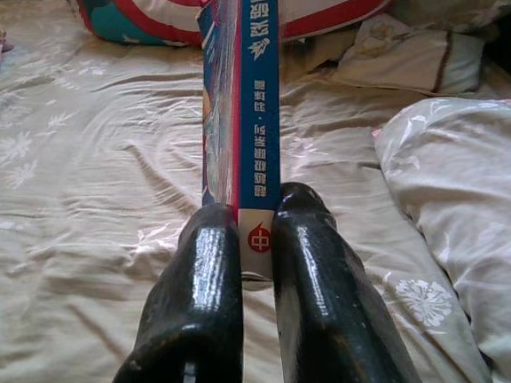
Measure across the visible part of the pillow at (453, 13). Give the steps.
True span ≈ 23.9 cm
Endpoints: (389, 13), (504, 13)
Apparent span = 504 - 389 = 115 px
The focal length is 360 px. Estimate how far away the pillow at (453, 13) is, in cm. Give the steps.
Distance = focal length × true span / apparent span = 360 × 23.9 / 115 = 74.8 cm
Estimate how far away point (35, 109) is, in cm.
78.9
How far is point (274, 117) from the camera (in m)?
0.091
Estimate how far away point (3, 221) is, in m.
0.540
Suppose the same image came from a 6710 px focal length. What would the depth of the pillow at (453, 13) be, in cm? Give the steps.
Distance = focal length × true span / apparent span = 6710 × 23.9 / 115 = 1394.5 cm
